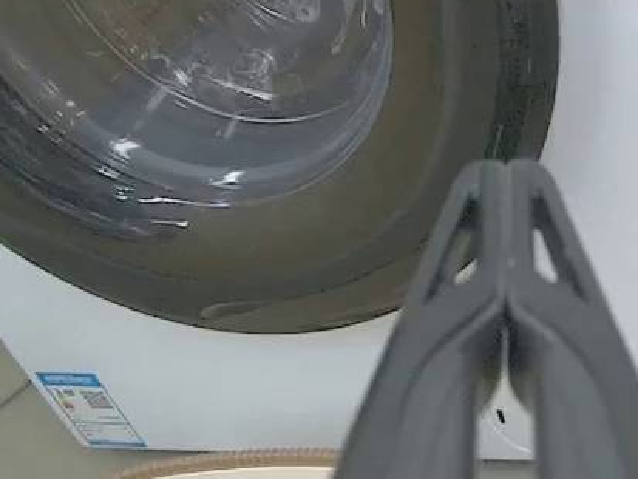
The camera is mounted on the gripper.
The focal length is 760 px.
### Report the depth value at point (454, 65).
15.6 inches

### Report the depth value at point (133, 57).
22.4 inches

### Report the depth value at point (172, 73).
22.3 inches

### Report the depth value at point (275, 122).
21.6 inches

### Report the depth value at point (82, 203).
23.1 inches

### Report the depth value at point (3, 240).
24.3 inches

